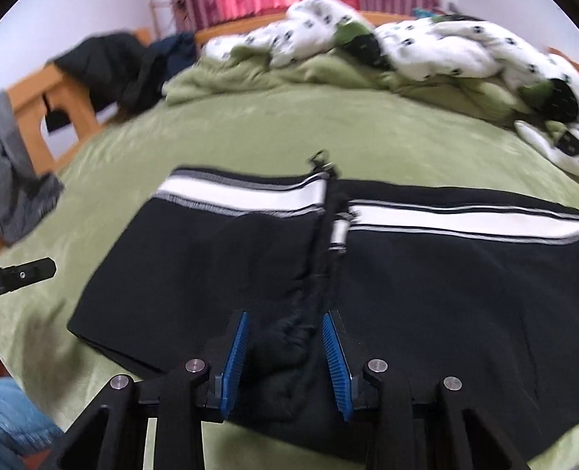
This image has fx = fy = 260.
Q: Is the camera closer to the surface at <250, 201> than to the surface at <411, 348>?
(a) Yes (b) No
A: (b) No
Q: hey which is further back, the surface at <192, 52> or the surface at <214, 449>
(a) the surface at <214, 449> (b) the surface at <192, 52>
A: (b) the surface at <192, 52>
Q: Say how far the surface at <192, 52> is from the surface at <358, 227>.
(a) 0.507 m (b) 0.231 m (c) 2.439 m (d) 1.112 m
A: (d) 1.112 m
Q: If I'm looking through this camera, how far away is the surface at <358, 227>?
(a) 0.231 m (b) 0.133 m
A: (a) 0.231 m
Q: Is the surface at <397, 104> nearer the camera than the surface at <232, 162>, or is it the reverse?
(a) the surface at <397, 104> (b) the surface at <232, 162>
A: (b) the surface at <232, 162>
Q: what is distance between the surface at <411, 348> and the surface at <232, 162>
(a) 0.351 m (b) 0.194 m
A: (a) 0.351 m
